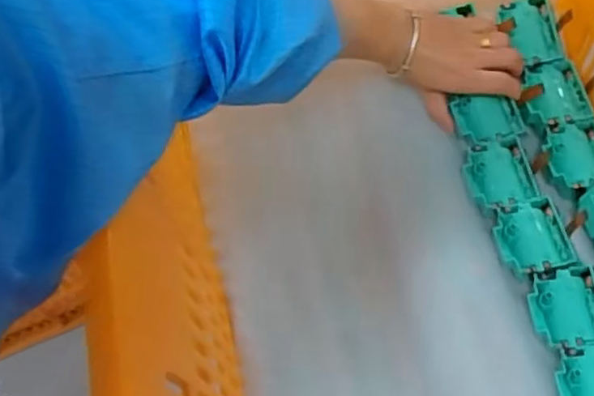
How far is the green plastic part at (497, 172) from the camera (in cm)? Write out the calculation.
Edge pixels: (488, 142), (508, 208)
Physical span ≈ 7.0 cm
Apparent span = sqrt((508 - 488)^2 + (208 - 142)^2) = 69 px
Focal length ≈ 640 px
Distance from the camera = focal length * physical span / apparent span = 640 * 7.0 / 69 = 64.9 cm
